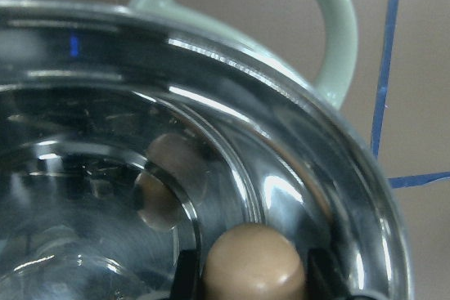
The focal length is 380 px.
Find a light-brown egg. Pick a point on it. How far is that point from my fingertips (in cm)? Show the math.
Where the fingertips would meet: at (252, 273), depth ~ 16.0 cm
Light-brown egg: at (254, 281), depth ~ 13.2 cm
Forward = object depth - fingertip depth = 13.2 - 16.0 = -2.8 cm
Right of the fingertips ~ -0.1 cm
Down from the fingertips ~ -0.8 cm
Total distance = sqrt(forward**2 + right**2 + down**2) = sqrt((-2.8)**2 + (-0.1)**2 + (-0.8)**2) = 2.9 cm
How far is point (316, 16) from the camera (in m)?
0.249
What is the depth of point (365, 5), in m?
0.262
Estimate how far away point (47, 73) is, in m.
0.129
